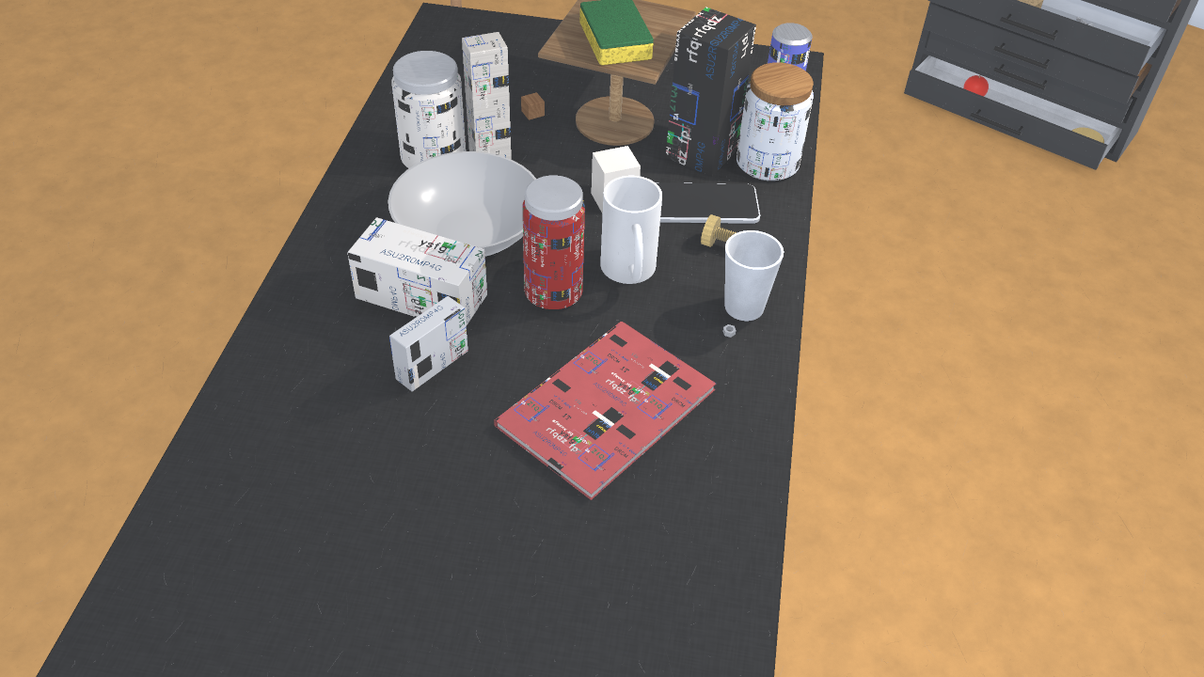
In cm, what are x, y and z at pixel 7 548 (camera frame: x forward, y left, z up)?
(192.5, 103.0, -36.4)

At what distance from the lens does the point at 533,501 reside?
1.110 metres

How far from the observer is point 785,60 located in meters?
1.487

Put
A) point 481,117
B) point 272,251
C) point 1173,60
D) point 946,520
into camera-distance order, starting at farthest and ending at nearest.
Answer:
point 1173,60, point 272,251, point 946,520, point 481,117

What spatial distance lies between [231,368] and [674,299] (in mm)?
508

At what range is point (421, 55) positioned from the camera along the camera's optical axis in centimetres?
140.4

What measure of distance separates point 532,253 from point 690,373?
220mm

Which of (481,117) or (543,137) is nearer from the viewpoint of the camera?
(481,117)

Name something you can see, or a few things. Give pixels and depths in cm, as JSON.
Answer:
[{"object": "bowl", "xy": [464, 198], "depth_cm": 141.8}, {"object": "box", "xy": [487, 93], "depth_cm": 139.1}]

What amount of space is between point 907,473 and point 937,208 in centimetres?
81.8

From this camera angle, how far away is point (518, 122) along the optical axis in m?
1.549

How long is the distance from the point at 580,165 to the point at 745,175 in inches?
8.67

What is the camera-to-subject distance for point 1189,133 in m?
2.892

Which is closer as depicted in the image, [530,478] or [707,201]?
[530,478]

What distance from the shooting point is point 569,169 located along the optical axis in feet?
4.856

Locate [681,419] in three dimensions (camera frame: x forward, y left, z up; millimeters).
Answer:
(1189, -85, -87)

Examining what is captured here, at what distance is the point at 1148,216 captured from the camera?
2.652 m

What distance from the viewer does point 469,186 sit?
142.1 centimetres
